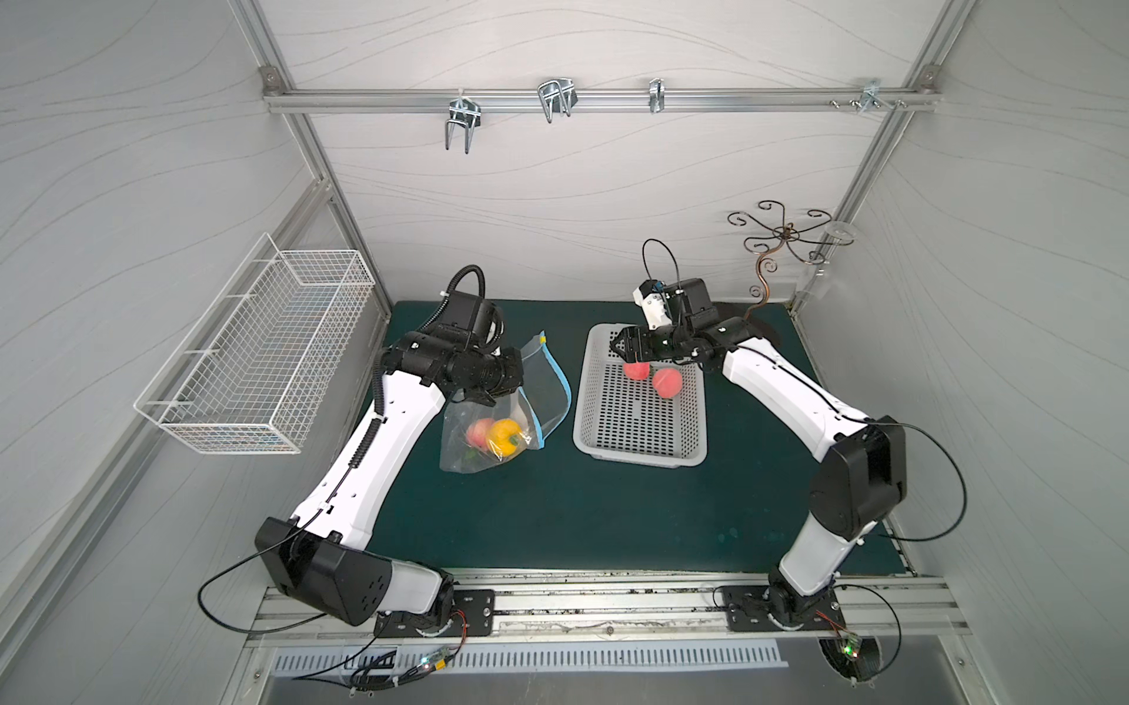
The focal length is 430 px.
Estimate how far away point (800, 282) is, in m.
1.02
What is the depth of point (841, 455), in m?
0.46
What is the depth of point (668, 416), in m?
1.00
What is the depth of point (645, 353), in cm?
76.1
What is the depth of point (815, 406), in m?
0.52
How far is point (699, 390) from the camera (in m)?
0.94
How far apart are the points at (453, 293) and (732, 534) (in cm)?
69.3
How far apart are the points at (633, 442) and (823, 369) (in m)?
0.59
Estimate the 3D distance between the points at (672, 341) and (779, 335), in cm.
57.7
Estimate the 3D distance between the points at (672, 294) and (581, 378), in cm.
34.6
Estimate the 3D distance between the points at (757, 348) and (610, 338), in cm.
50.5
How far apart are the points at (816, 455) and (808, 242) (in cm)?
59.3
